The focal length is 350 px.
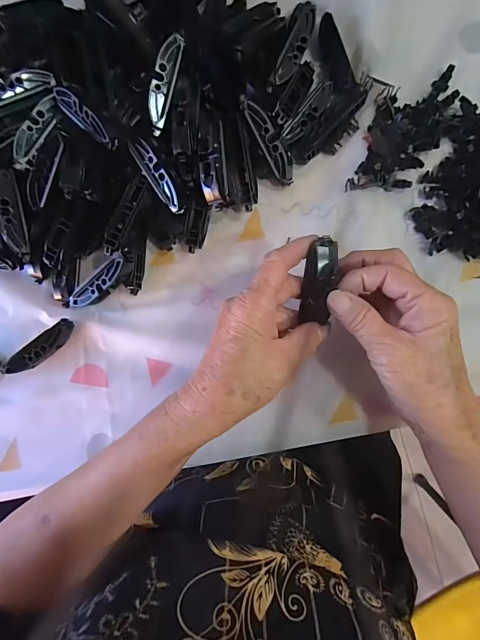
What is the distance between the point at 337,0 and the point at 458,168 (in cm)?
19.1

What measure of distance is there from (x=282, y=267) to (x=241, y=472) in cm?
21.7

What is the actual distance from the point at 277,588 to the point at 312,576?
2.9cm

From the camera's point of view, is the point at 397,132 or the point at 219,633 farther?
the point at 397,132

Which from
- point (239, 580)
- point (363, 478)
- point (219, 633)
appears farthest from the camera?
point (363, 478)

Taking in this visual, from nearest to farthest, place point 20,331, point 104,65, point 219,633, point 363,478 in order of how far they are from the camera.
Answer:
point 219,633 → point 104,65 → point 20,331 → point 363,478

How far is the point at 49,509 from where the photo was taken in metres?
0.235

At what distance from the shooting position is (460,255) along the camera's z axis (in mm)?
300

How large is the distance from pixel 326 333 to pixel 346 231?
10.8 cm

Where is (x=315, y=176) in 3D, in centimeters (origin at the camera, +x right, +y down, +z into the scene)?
(7.1, -13.5, 32.4)

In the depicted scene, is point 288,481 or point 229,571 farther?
point 288,481

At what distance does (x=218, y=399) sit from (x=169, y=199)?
0.188 meters

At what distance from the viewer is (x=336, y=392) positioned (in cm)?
29.6

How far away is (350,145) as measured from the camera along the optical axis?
317mm

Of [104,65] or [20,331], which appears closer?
[104,65]

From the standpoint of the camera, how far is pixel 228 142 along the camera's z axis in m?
0.303

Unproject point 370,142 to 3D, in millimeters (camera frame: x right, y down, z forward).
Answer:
(118, -159, 311)

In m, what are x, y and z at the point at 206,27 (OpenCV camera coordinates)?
(-0.032, -0.275, 0.325)

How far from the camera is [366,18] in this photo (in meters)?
0.312

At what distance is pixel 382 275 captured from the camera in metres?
0.236

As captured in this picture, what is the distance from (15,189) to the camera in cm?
30.9

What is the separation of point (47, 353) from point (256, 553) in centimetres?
25.2

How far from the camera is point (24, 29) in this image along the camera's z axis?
31.4 cm
